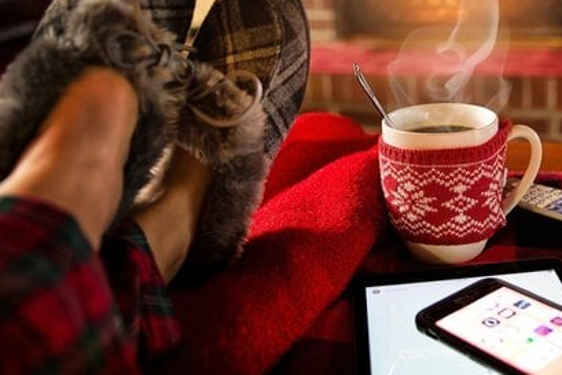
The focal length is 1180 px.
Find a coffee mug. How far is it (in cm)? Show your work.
Pixel: (450, 177)
Endpoints: (434, 263), (463, 105)
Apparent size = sqrt((463 - 434)^2 + (263 - 105)^2) = 161 px
Actual size ≈ 11.6 cm
Depth = focal length * actual size / apparent size = 1180 * 11.6 / 161 = 85.0 cm
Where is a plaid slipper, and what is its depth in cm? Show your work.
Pixel: (228, 161)
Endpoints: (215, 271), (226, 78)
Apparent size = sqrt((226 - 215)^2 + (271 - 78)^2) = 193 px
Actual size ≈ 13.9 cm
Depth = focal length * actual size / apparent size = 1180 * 13.9 / 193 = 85.0 cm
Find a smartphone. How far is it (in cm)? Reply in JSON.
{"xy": [547, 346], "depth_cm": 73.2}
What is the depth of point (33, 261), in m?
0.662
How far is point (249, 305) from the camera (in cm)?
78.4
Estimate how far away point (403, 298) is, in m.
0.803
